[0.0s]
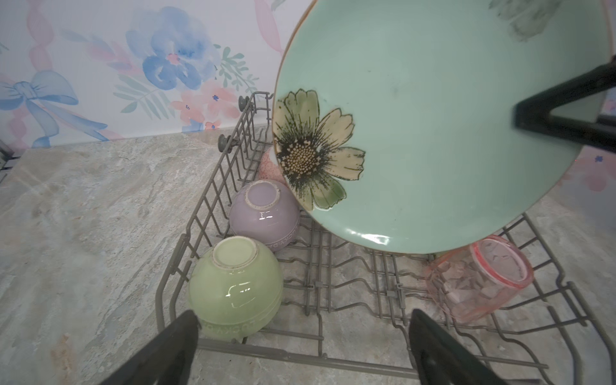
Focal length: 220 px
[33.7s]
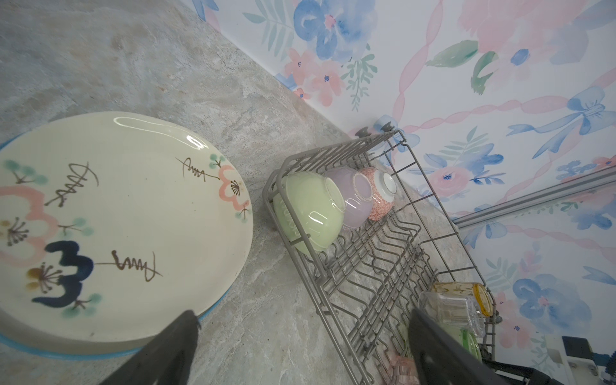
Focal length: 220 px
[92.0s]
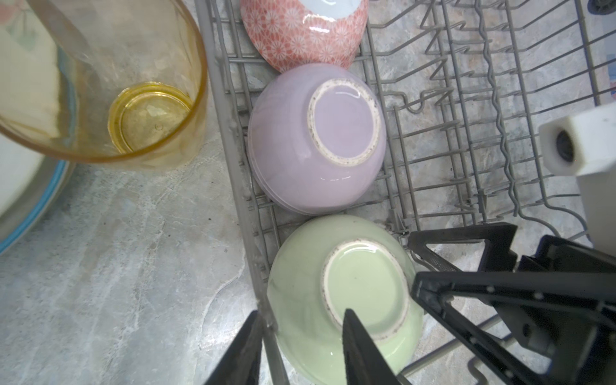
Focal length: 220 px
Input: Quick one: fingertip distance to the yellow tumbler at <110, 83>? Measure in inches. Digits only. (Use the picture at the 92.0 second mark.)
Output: 8.1
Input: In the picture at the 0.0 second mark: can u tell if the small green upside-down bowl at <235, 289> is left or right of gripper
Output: left
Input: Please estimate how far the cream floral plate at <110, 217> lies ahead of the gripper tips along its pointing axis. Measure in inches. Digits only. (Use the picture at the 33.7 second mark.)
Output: 4.0
